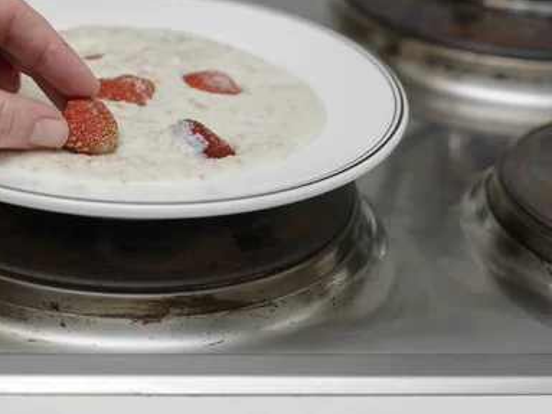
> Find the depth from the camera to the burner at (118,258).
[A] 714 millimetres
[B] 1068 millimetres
A
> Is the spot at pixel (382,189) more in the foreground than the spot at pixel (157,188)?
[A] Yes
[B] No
B
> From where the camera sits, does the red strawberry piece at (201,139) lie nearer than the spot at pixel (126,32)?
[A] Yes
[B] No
A
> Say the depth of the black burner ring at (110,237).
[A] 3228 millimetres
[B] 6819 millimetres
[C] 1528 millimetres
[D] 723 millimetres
D
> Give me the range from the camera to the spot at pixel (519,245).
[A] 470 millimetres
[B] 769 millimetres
B
